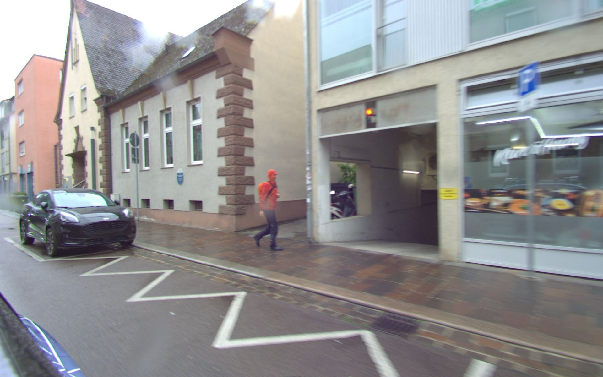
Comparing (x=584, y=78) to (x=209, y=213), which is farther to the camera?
(x=209, y=213)

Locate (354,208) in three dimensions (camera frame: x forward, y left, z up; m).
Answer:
(9.45, -1.73, -0.61)

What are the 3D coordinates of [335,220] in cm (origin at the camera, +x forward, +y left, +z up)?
(814, -101, -83)

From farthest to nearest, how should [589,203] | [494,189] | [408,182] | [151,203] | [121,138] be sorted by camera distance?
[121,138], [151,203], [408,182], [494,189], [589,203]

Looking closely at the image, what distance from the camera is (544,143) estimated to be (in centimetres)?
457

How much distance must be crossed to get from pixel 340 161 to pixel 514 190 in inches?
175

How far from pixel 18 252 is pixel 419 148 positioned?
42.9 ft

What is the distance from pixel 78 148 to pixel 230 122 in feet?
46.9

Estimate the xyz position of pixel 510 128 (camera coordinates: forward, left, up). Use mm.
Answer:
(4865, -3319, 899)

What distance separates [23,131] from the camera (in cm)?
2808

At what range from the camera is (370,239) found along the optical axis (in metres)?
9.43

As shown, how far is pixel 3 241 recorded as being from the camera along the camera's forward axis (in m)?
9.17

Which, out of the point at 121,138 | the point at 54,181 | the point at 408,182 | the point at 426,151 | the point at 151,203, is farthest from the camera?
the point at 54,181

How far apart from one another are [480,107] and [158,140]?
37.9 feet

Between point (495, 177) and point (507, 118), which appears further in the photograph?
point (495, 177)

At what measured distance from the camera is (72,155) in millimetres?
18343

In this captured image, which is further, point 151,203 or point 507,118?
point 151,203

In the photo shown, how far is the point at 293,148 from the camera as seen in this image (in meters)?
12.0

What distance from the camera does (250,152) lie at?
10251 millimetres

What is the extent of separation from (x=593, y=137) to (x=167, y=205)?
12.8 metres

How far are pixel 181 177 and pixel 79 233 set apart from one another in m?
4.97

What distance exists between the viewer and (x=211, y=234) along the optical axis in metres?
9.96

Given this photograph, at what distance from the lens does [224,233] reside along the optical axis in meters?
10.0
